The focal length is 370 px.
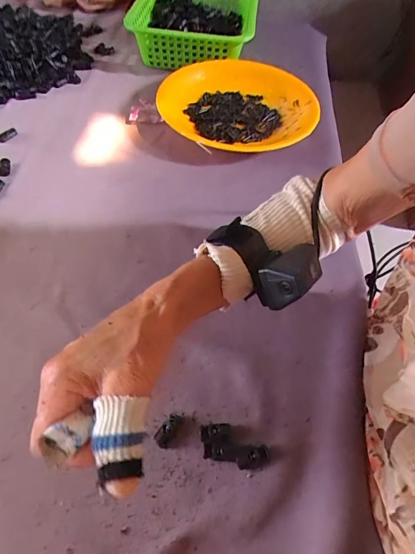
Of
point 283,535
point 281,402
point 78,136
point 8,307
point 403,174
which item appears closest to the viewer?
point 403,174

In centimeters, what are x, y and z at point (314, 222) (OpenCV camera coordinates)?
(9.8, -5.0, 33.9)

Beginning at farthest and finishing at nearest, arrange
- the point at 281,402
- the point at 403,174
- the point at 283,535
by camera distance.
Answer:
the point at 281,402 → the point at 283,535 → the point at 403,174

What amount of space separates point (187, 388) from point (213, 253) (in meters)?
0.14

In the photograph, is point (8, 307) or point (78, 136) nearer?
point (8, 307)

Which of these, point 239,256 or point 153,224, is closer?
point 239,256

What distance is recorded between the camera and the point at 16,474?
12.08 inches

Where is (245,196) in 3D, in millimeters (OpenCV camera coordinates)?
(51, -110, 509)

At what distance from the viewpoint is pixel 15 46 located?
63.1cm

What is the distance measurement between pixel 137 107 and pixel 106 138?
0.10m

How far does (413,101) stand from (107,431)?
289 millimetres

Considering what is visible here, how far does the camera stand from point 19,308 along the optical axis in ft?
1.27

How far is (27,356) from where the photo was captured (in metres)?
0.36

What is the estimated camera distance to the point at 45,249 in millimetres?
437

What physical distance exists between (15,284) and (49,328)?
71mm

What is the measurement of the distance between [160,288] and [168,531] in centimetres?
18.4

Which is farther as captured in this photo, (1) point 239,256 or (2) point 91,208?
(2) point 91,208

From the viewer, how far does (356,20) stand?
147.8cm

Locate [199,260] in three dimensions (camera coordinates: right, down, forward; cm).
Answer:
(-0.6, -1.2, 28.2)

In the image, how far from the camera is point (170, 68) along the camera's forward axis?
67.7cm

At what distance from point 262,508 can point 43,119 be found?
2.031 ft

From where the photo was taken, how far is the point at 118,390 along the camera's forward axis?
209mm

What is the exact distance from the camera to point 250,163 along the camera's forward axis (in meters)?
0.55
